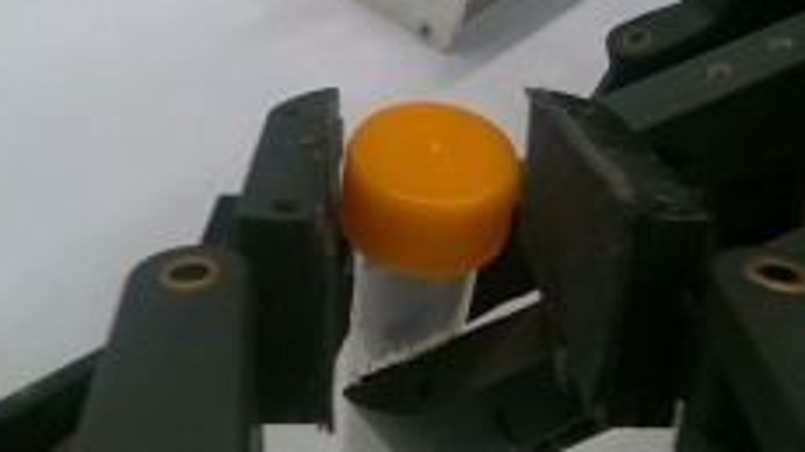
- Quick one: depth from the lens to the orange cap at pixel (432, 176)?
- 9.2 cm
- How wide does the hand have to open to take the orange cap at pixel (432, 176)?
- 2.1 cm
